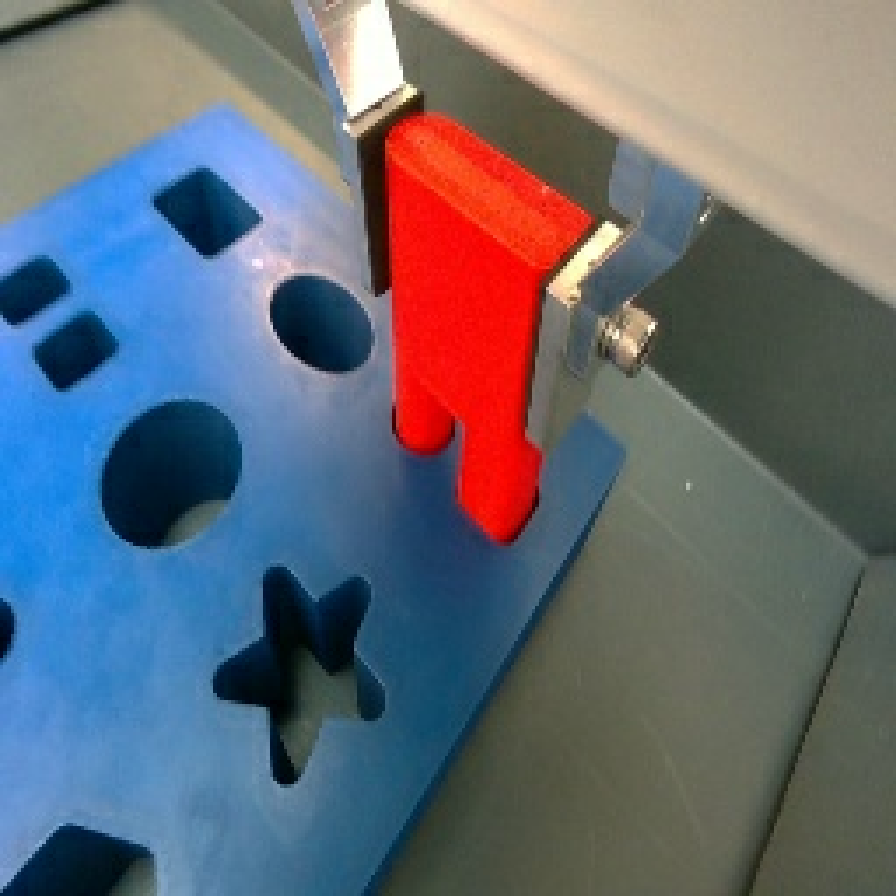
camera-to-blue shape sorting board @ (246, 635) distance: 15.1 cm
